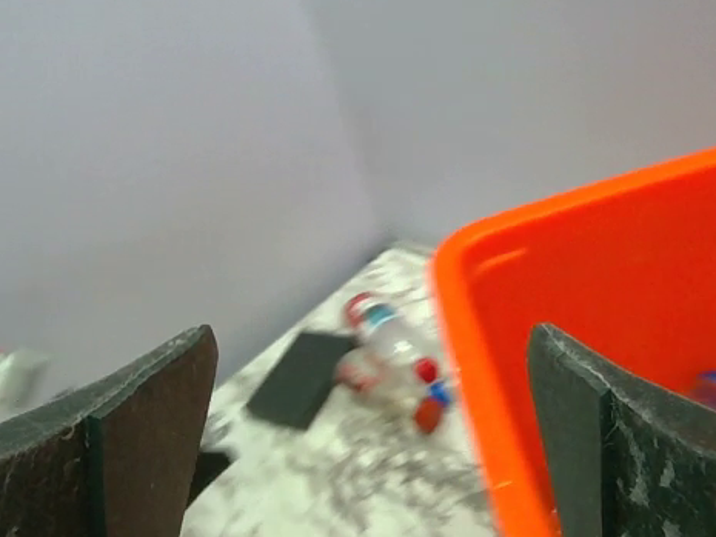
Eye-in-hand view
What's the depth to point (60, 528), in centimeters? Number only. 8.4
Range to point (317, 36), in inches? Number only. 37.0
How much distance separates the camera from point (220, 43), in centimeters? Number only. 84.6
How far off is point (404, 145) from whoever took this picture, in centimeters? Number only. 95.3
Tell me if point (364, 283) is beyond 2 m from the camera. No.
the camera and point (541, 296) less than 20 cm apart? No.
